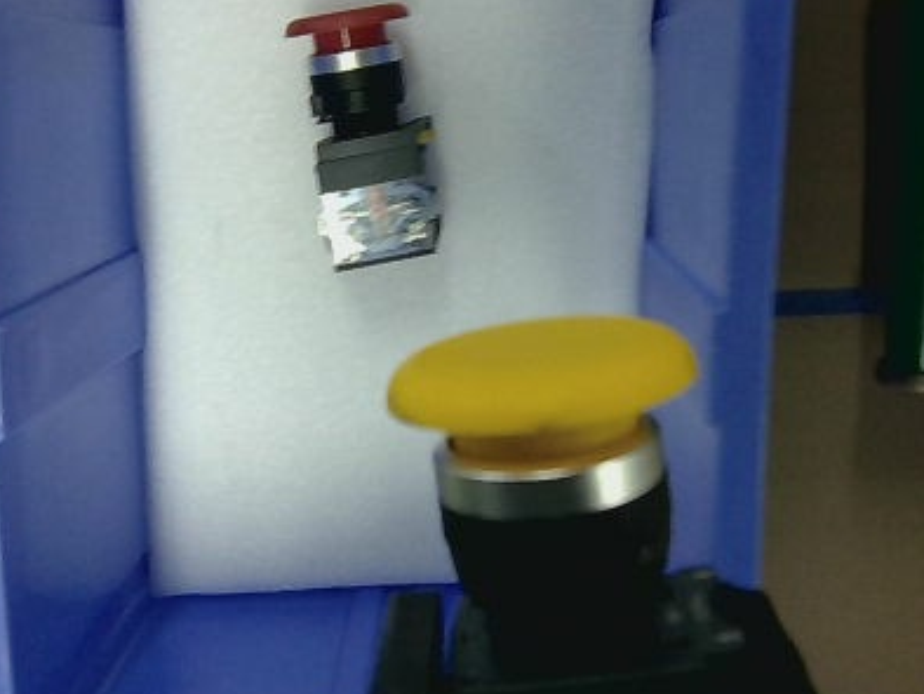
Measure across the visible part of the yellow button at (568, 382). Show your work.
Physical size: about 4.0 cm
Opposite edges: (391, 382), (692, 382)
Size in pixels = 692 - 391 = 301 px
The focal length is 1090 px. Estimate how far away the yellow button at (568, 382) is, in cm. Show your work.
Depth = focal length * physical size / size in pixels = 1090 * 4.0 / 301 = 14.5 cm
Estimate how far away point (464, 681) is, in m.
0.129
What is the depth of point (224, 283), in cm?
36.6
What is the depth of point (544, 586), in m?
0.133
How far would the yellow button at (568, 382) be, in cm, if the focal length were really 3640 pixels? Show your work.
Depth = focal length * physical size / size in pixels = 3640 * 4.0 / 301 = 48.4 cm
